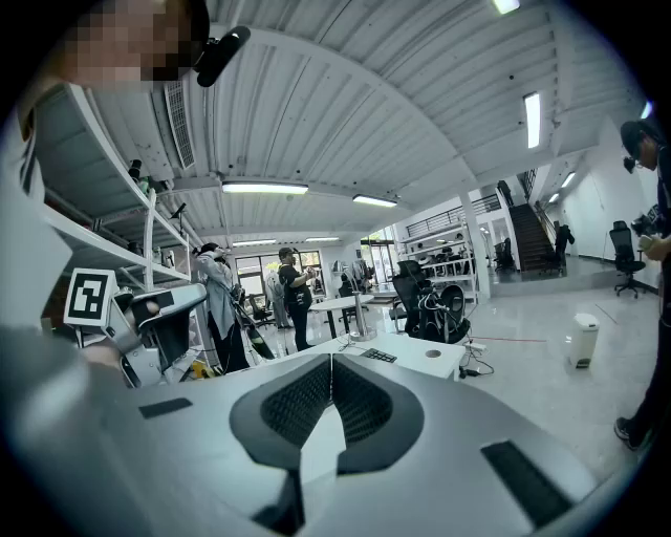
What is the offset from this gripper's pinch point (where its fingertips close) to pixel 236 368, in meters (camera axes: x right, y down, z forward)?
(-0.802, 0.729, 1.001)

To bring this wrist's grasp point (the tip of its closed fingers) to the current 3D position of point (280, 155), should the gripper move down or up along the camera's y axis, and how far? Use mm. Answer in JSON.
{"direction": "up", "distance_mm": 1722}

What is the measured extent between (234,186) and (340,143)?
1.527 metres

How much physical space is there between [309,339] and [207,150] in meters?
3.537

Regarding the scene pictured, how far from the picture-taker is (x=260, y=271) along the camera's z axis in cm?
483.1

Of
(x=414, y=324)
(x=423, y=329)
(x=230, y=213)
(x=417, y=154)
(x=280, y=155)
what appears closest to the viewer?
(x=423, y=329)

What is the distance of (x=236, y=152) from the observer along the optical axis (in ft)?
5.121

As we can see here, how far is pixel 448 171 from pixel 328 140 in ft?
8.743

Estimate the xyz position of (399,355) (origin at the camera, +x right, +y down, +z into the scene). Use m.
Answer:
(0.261, 0.309, 0.556)

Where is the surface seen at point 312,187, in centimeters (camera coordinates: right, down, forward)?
(-36.0, -160.2, 265.6)

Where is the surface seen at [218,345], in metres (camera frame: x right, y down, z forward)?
(-0.955, 0.585, 1.103)

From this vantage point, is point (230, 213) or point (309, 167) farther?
point (230, 213)

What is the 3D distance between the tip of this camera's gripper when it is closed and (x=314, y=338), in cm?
332.7

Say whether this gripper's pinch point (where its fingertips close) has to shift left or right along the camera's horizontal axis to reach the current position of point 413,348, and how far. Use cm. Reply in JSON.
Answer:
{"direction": "right", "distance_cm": 33.6}

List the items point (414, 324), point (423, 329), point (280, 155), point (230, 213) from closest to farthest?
point (423, 329), point (414, 324), point (280, 155), point (230, 213)

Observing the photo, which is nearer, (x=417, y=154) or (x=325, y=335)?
(x=417, y=154)

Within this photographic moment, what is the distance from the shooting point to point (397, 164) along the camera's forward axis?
94.40 inches

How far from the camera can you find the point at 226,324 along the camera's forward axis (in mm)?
1110

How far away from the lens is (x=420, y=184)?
305.3 centimetres

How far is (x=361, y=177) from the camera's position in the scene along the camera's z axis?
8.942ft

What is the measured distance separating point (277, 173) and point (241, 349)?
2481mm

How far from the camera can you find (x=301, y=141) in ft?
5.503

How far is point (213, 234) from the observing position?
3276 mm

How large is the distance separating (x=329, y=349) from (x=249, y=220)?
377.9cm

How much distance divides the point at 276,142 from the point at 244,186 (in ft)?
2.281

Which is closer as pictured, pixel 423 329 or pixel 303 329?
pixel 423 329

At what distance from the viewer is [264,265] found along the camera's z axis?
4.846 m
